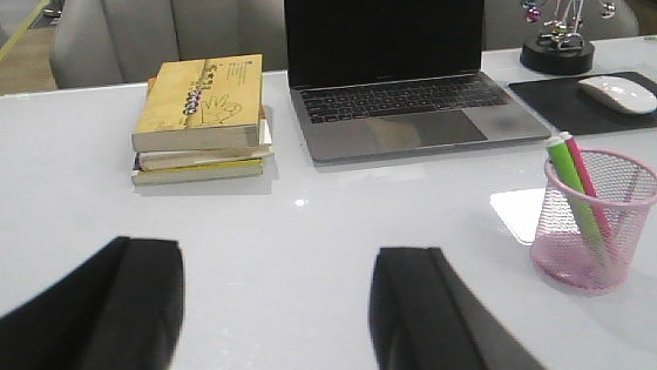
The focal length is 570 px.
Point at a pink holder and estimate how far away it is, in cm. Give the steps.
Pixel: (588, 234)
Edge pixels: (582, 288), (606, 151)
Apparent size = sqrt((606 - 582)^2 + (288 - 151)^2) = 139 px
Actual size ≈ 12.3 cm
Distance = focal length * actual size / apparent size = 570 * 12.3 / 139 = 50.4 cm
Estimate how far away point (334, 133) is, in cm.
74.6
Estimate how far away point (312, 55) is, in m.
0.85
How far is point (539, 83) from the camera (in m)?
0.87
